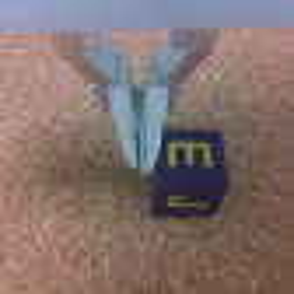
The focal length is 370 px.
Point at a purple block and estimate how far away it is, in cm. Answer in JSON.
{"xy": [187, 180], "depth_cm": 17.1}
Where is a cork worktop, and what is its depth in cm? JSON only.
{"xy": [61, 229], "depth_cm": 19.8}
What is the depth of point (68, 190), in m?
0.210
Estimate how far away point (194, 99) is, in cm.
24.8
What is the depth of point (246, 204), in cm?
20.7
